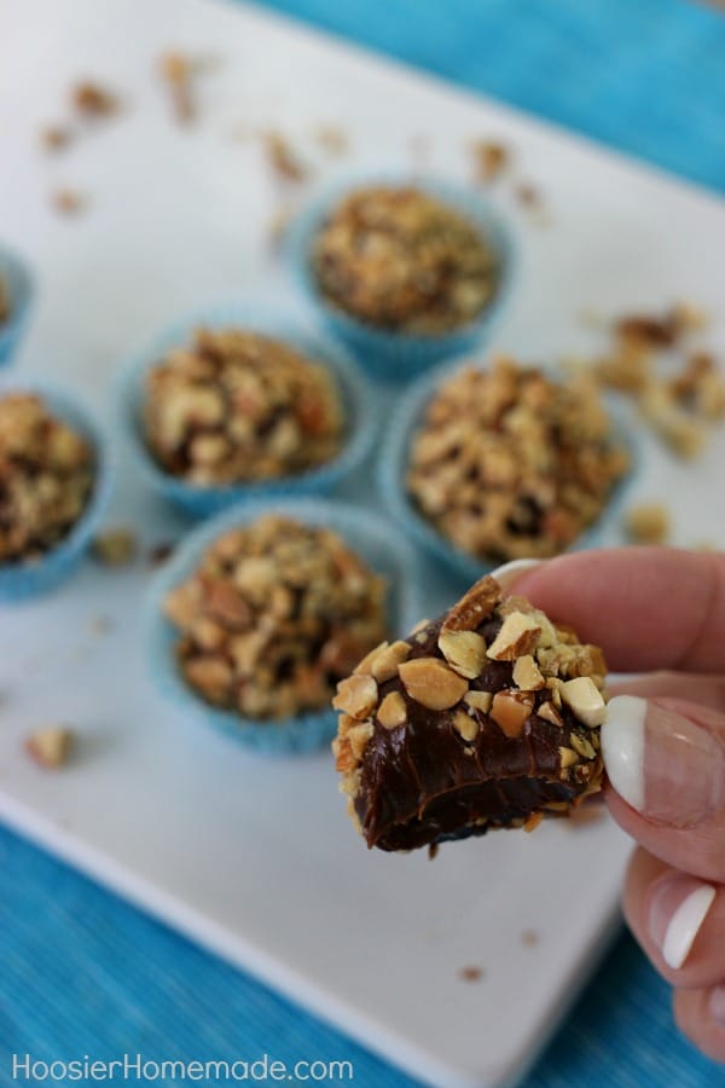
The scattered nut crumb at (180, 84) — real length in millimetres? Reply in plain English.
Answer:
I'd say 15 mm.
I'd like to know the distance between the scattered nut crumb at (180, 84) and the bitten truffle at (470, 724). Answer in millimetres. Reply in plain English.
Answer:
Approximately 222 mm.
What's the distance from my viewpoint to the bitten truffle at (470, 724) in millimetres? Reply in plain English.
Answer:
Its depth is about 188 mm.
